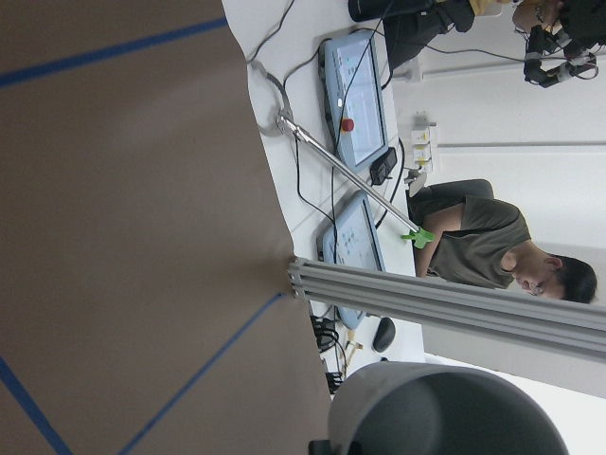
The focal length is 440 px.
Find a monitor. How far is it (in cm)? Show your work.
Location: (356, 113)
Endpoints: (343, 37), (363, 169)
Size in pixels = √((363 - 343)² + (169 - 37)²) = 134 px
Actual size ≈ 29.0 cm
Distance from the camera = focal length × actual size / size in pixels = 440 × 29.0 / 134 = 95.2 cm
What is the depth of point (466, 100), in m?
2.304
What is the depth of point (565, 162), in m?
2.213
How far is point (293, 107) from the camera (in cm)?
84.7
